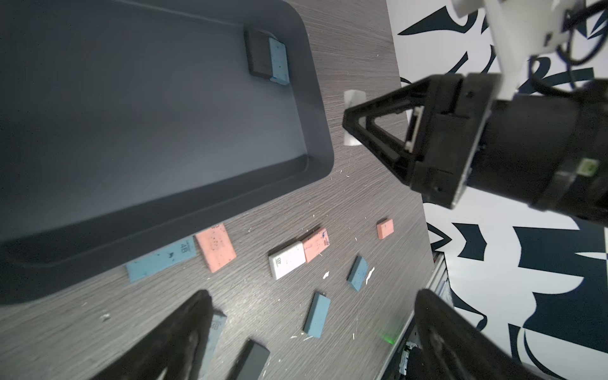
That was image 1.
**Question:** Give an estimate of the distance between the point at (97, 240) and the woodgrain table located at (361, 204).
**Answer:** ~33 centimeters

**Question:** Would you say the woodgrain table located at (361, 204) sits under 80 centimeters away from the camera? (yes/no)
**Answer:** Yes

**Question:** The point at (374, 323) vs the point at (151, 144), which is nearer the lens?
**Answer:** The point at (151, 144)

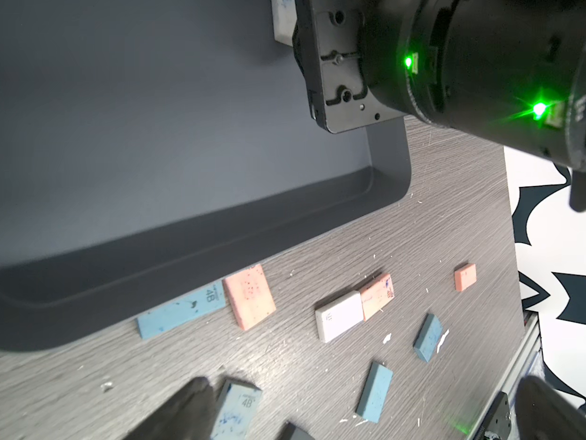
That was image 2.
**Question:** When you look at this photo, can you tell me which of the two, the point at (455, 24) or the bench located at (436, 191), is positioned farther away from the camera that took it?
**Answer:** The bench located at (436, 191)

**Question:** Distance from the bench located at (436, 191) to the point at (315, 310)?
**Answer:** ~22 centimeters

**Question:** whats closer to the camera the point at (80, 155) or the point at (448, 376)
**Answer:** The point at (80, 155)

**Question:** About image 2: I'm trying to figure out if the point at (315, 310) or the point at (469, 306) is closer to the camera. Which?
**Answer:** The point at (315, 310)

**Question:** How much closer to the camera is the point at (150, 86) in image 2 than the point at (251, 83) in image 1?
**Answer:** 4 centimeters

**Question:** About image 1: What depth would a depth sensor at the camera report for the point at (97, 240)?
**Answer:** ~15 centimeters

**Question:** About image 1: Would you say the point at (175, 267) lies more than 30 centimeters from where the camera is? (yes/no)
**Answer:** No

